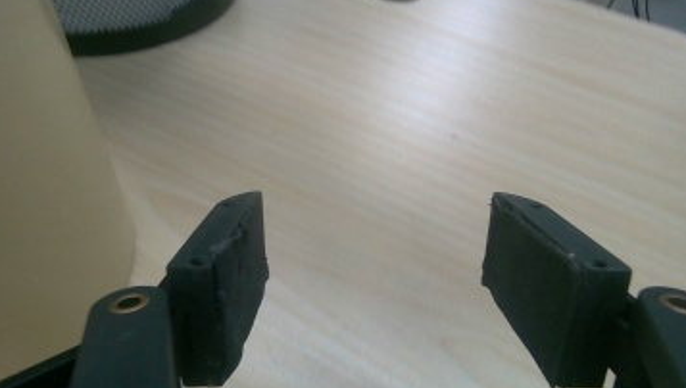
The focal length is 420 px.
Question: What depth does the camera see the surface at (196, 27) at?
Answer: ~27.3 cm

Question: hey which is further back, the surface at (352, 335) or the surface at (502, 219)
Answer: the surface at (352, 335)

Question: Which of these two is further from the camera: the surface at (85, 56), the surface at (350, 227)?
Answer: the surface at (85, 56)

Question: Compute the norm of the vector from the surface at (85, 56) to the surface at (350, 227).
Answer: ~19.4 cm

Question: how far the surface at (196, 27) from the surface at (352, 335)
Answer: ~22.1 cm

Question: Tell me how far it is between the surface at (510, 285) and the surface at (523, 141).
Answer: ~17.9 cm

